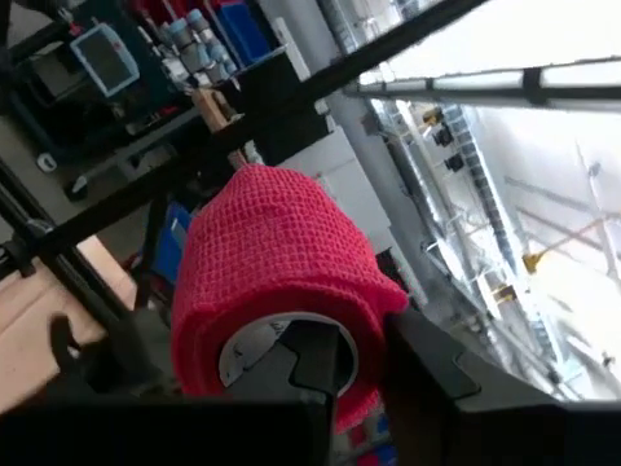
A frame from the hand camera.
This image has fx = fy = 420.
(1) Estimate the real-world distance between the surface at x=382, y=77 and the red bandage roll at x=277, y=259. (in m) Round it. Digits only.
Solution: 4.6
(2) I want to know how far the red bandage roll at x=277, y=259 is from the camera. (in m) Round it. Digits only.
Solution: 0.1
(3) The surface at x=514, y=346 — depth? (in m) Round it. Digits only.
Solution: 4.9
(4) What depth does the camera see the surface at x=408, y=110 at? (in m) Round it. Digits only.
Solution: 4.8
